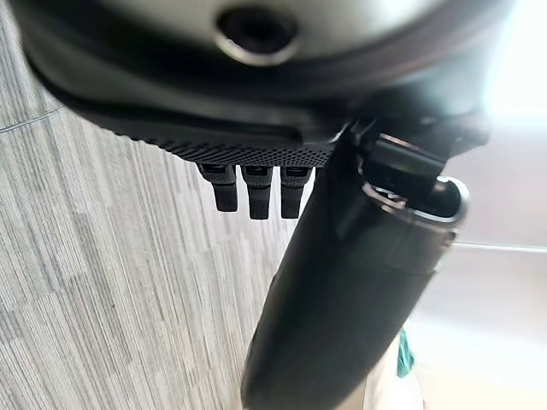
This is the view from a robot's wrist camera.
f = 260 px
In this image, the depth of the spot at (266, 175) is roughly 0.143m.
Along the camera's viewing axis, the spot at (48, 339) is 0.598m out.
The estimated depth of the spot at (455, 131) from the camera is 0.063m.
